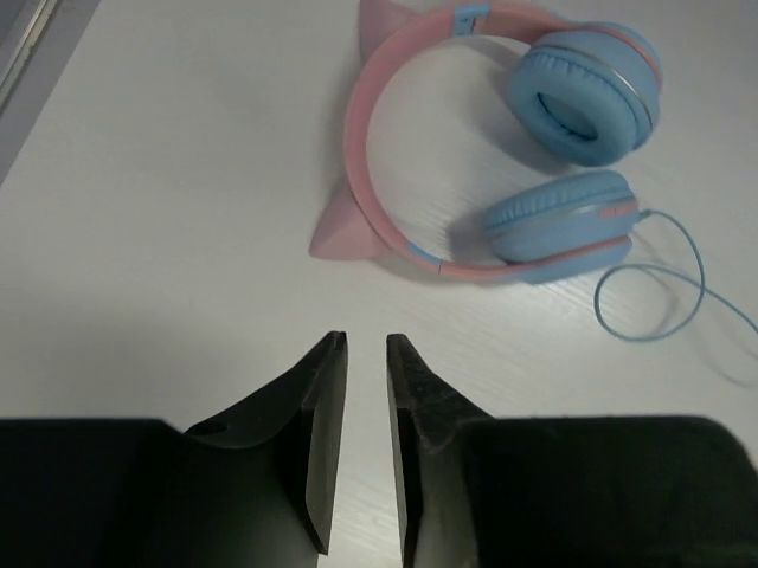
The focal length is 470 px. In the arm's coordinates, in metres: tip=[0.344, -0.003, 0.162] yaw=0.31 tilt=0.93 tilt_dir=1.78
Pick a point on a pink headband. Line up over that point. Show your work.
Pink headband: at (522, 23)
Spot straight below the gripper: (340, 324)
Error right in the image ≈ 0.107 m
Error up in the image ≈ 0.181 m
Image right, in the arm's axes = (cos(yaw), sin(yaw)) = (cos(0.31), sin(0.31)) = (0.952, 0.305)
Image up, in the arm's axes = (-sin(yaw), cos(yaw)) = (-0.305, 0.952)
Move = error right * image right + error up * image up = 0.107 * (0.952, 0.305) + 0.181 * (-0.305, 0.952) = (0.047, 0.205) m
Target = tip + move = (0.344, -0.003) + (0.047, 0.205) = (0.391, 0.202) m
Length of the move = sqrt(0.047^2 + 0.205^2) = 0.210 m
Lined up already (within 0.02 m)? 0.210 >= 0.02, so no
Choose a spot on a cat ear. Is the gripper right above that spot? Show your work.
Cat ear: at (344, 237)
Spot straight below the gripper: (340, 324)
Error right in the image ≈ 0.002 m
Error up in the image ≈ 0.054 m
Image right, in the arm's axes = (cos(yaw), sin(yaw)) = (cos(0.31), sin(0.31)) = (0.952, 0.305)
Image up, in the arm's axes = (-sin(yaw), cos(yaw)) = (-0.305, 0.952)
Move = error right * image right + error up * image up = 0.002 * (0.952, 0.305) + 0.054 * (-0.305, 0.952) = (-0.015, 0.052) m
Target = tip + move = (0.344, -0.003) + (-0.015, 0.052) = (0.329, 0.049) m
Length of the move = sqrt((-0.015)^2 + 0.052^2) = 0.054 m
Lined up (within 0.02 m)? 0.054 >= 0.02, so no
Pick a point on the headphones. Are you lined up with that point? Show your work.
Headphones: at (585, 85)
Spot straight below the gripper: (340, 324)
Error right in the image ≈ 0.123 m
Error up in the image ≈ 0.126 m
Image right, in the arm's axes = (cos(yaw), sin(yaw)) = (cos(0.31), sin(0.31)) = (0.952, 0.305)
Image up, in the arm's axes = (-sin(yaw), cos(yaw)) = (-0.305, 0.952)
Move = error right * image right + error up * image up = 0.123 * (0.952, 0.305) + 0.126 * (-0.305, 0.952) = (0.079, 0.157) m
Target = tip + move = (0.344, -0.003) + (0.079, 0.157) = (0.423, 0.154) m
Length of the move = sqrt(0.079^2 + 0.157^2) = 0.176 m
Lined up (within 0.02 m)? 0.176 >= 0.02, so no
